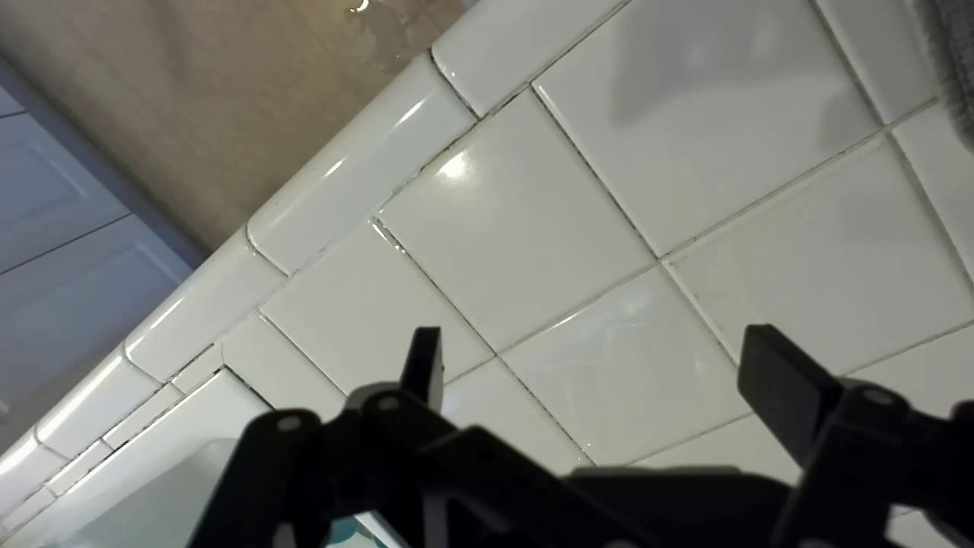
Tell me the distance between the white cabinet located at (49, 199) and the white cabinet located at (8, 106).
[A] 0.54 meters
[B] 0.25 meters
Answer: [B] 0.25 meters
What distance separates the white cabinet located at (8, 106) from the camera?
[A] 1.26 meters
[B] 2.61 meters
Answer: [A] 1.26 meters
